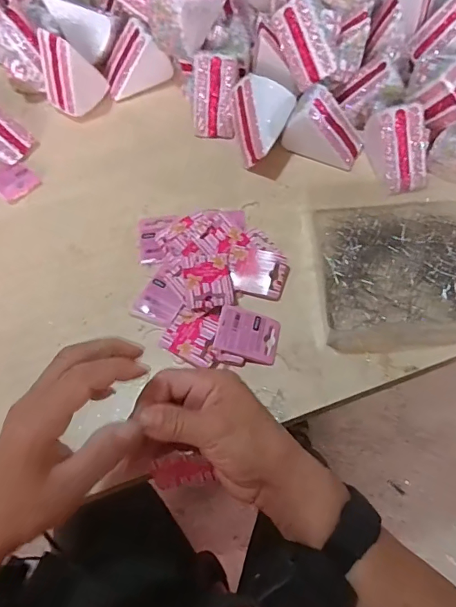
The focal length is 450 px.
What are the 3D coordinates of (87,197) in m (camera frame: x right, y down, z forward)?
(-0.162, -0.122, 0.543)

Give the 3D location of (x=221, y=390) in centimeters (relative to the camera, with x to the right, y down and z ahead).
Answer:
(-0.4, 5.8, 29.7)

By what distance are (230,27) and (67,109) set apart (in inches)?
8.80

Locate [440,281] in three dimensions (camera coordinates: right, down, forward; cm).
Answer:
(21.9, -2.3, 45.9)

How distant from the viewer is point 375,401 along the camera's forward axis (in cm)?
113.7

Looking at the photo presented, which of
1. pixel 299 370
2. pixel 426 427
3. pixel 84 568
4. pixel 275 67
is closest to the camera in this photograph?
pixel 299 370

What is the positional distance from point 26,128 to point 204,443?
0.482 meters

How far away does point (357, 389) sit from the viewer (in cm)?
41.7

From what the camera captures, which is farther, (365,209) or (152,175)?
(152,175)

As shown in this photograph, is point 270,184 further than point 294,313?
Yes

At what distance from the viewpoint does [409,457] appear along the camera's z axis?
3.543ft

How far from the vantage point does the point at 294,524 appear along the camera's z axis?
11.20 inches

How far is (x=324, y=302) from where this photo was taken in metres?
0.461

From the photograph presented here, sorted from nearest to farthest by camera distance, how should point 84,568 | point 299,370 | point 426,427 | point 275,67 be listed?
point 299,370
point 84,568
point 275,67
point 426,427

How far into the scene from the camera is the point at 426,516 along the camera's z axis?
1015 millimetres

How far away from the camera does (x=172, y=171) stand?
0.561m

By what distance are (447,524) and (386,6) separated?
1.029 m

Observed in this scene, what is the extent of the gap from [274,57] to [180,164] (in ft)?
0.531

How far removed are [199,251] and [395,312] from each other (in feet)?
0.685

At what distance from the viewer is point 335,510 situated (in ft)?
0.913

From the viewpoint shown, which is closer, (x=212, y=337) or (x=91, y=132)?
(x=212, y=337)

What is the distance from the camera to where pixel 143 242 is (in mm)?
497

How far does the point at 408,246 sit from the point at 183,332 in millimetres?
253
